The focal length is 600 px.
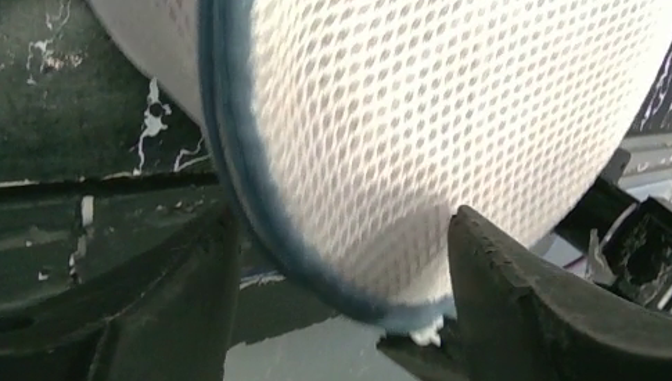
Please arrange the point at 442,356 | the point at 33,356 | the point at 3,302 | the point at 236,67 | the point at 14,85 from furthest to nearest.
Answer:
the point at 3,302 → the point at 14,85 → the point at 442,356 → the point at 236,67 → the point at 33,356

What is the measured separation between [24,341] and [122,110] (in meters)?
0.178

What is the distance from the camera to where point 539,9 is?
0.146 metres

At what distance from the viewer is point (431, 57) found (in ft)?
0.434

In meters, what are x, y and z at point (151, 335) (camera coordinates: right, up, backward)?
(-0.026, -0.020, -0.086)

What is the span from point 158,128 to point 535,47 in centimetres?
15.7

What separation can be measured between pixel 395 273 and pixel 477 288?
34mm

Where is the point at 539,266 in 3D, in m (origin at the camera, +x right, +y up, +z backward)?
(0.034, -0.013, -0.101)

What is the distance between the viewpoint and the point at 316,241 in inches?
5.20

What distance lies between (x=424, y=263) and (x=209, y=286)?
5.9 cm

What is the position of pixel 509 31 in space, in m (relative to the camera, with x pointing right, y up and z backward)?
(0.042, 0.039, -0.143)

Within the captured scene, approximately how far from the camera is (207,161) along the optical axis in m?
0.271

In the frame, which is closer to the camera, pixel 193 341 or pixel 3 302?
pixel 193 341

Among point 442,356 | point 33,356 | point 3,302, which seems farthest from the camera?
point 3,302

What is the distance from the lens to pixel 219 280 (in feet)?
0.417

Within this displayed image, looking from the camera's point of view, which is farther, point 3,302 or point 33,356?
point 3,302

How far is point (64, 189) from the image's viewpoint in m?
0.241

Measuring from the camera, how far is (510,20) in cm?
14.2

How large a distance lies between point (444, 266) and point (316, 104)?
64mm

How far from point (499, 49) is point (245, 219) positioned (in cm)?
7.3

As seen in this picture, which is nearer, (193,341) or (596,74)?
(193,341)

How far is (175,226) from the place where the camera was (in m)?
0.286

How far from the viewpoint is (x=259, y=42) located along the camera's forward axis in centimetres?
10.5
